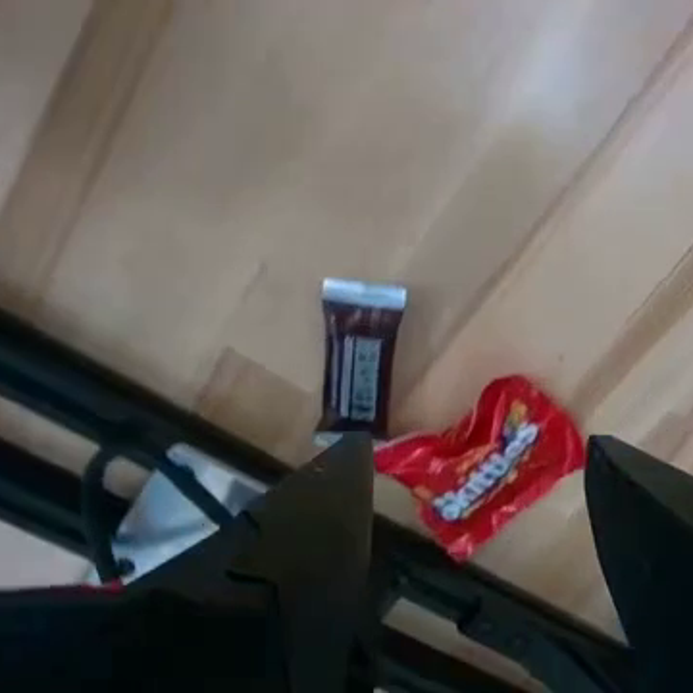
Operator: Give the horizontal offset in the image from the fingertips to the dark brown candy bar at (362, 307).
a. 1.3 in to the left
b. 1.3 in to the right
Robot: a
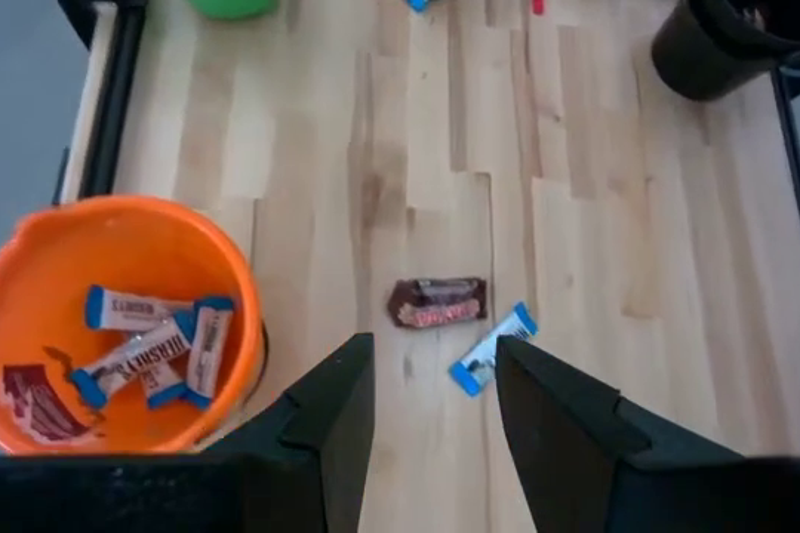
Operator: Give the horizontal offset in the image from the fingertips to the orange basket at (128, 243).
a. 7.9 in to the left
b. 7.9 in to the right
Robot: a
